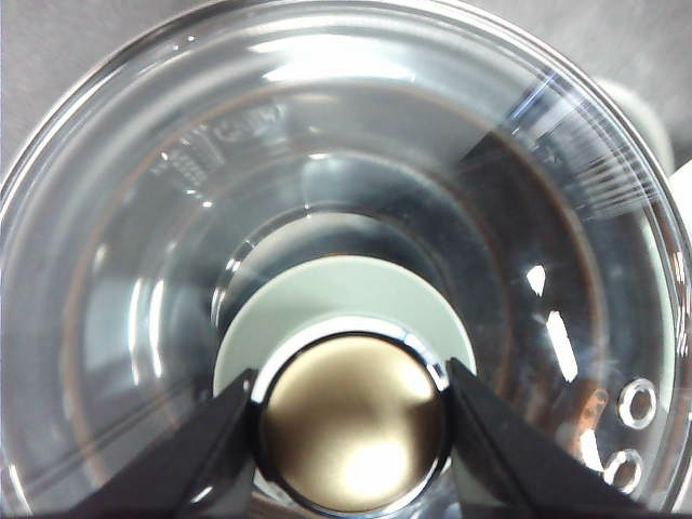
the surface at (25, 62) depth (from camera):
30.6 cm.
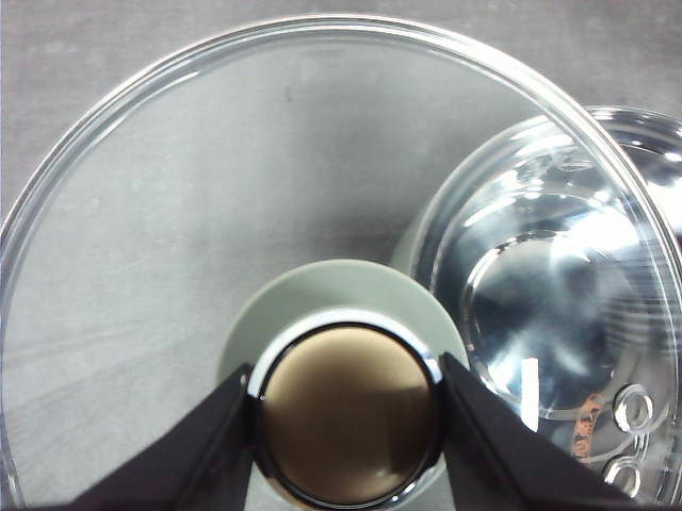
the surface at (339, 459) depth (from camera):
10.1 cm.
